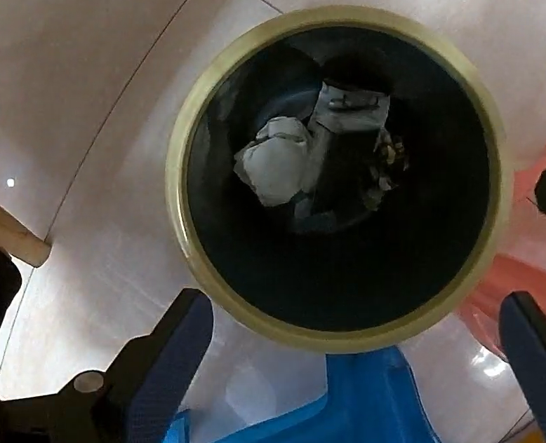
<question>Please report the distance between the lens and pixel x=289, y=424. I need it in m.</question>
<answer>0.506 meters</answer>
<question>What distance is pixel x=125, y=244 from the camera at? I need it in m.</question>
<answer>0.607 meters</answer>
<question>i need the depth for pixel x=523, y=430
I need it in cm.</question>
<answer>63.2 centimeters</answer>
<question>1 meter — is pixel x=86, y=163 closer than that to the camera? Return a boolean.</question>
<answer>true</answer>
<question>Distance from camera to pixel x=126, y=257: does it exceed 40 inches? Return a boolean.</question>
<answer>false</answer>
